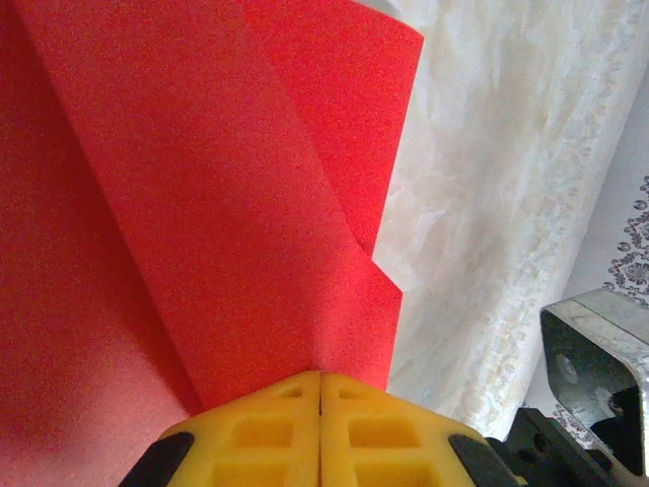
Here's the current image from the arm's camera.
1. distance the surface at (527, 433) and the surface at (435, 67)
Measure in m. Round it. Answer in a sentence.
From the surface at (527, 433) to the surface at (435, 67) it is 0.15 m.
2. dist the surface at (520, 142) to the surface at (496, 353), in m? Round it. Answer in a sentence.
distance from the surface at (520, 142) to the surface at (496, 353) is roughly 0.18 m
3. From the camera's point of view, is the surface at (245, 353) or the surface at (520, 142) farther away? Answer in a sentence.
Between the surface at (520, 142) and the surface at (245, 353), the greater distance from the camera belongs to the surface at (520, 142).
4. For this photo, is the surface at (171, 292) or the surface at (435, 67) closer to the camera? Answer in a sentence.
Of the two, the surface at (171, 292) and the surface at (435, 67), the one nearest the camera is the surface at (171, 292).
